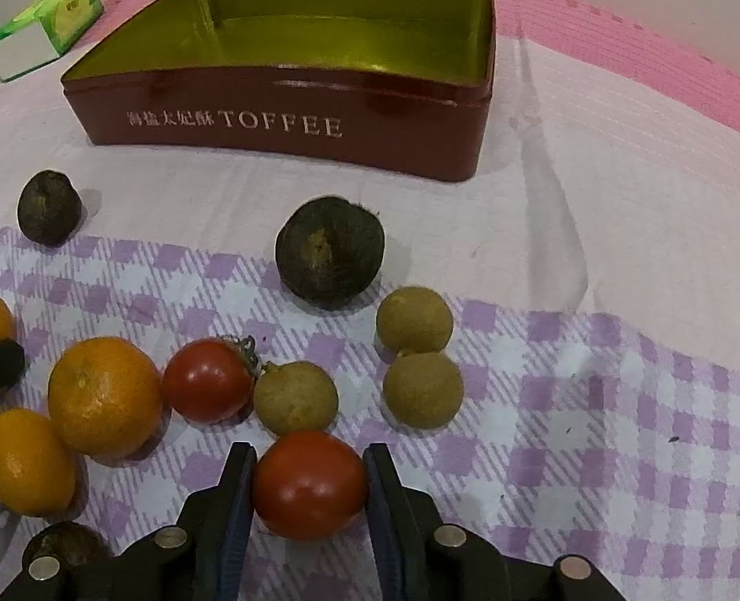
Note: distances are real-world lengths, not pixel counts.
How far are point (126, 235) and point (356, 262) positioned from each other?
4.58 inches

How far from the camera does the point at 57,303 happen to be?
15.8 centimetres

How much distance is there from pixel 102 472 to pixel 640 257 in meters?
0.247

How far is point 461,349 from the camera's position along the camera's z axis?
15.1 cm

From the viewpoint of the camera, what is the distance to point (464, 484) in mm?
127

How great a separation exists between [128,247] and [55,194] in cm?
5.0

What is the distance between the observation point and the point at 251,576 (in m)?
0.110

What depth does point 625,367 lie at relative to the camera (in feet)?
0.450

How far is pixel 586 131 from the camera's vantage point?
8.70 inches

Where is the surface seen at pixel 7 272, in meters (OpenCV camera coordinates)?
(-0.191, -0.022, 0.169)

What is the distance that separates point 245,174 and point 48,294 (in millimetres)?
112

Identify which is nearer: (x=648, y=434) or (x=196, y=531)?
(x=196, y=531)

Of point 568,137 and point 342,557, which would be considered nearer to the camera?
point 342,557

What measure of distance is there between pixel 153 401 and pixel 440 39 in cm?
29.8

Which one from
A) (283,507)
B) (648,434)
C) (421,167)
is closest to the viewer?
(283,507)

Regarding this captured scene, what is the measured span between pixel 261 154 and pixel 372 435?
0.472 ft

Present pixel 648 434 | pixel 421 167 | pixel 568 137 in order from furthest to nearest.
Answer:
pixel 568 137, pixel 421 167, pixel 648 434

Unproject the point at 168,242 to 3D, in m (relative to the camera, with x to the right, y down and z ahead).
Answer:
(-0.088, -0.028, 0.174)

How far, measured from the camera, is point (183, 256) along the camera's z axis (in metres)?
0.170

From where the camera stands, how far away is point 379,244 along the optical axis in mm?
144

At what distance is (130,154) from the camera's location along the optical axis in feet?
0.680

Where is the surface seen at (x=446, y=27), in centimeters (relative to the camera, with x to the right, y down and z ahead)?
(6.4, -20.3, 26.9)

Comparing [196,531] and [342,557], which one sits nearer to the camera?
[196,531]
